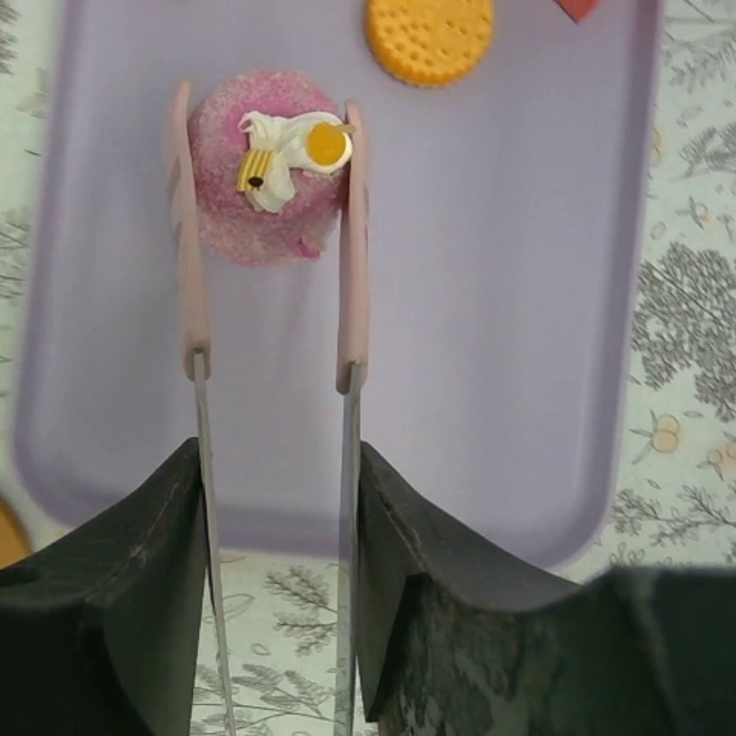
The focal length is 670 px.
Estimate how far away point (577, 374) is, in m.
0.257
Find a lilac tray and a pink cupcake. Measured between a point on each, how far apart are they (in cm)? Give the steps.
Lilac tray: pixel (508, 164), depth ≈ 25.4 cm
Pink cupcake: pixel (269, 152), depth ≈ 16.7 cm
Offset across the image ≈ 9.4 cm
Depth offset = 25.4 - 16.7 = 8.7 cm
Distance = √(offset across the image² + depth offset²) = √(9.4² + 8.7²) = 12.8 cm
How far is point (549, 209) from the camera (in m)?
0.255
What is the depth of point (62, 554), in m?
0.084
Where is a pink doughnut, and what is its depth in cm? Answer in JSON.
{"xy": [250, 236], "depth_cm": 17.2}
